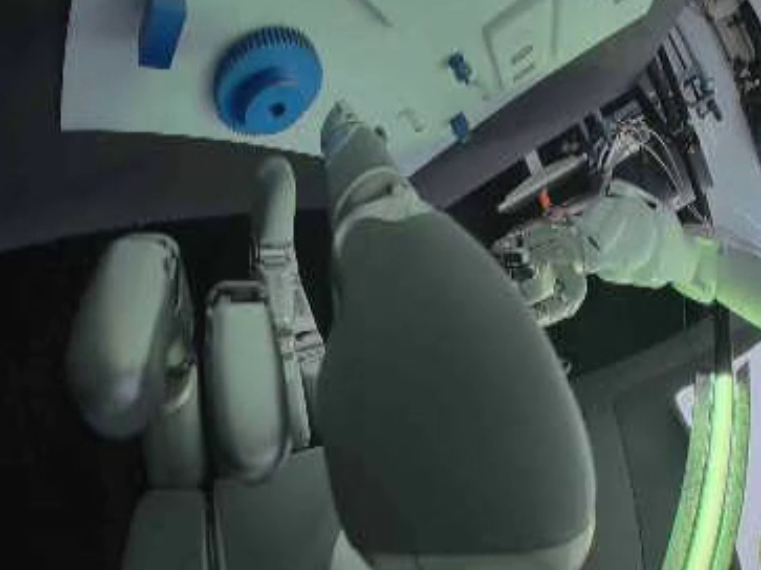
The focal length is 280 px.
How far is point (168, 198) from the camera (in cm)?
19.7
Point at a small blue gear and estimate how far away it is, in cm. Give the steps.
Pixel: (269, 78)
Endpoints: (268, 28), (268, 133)
Size in pixels = 133 - 28 = 105 px
Real size ~ 4.6 cm
Distance = focal length * real size / size in pixels = 280 * 4.6 / 105 = 12.3 cm
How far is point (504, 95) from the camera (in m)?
0.279
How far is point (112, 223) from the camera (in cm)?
17.5
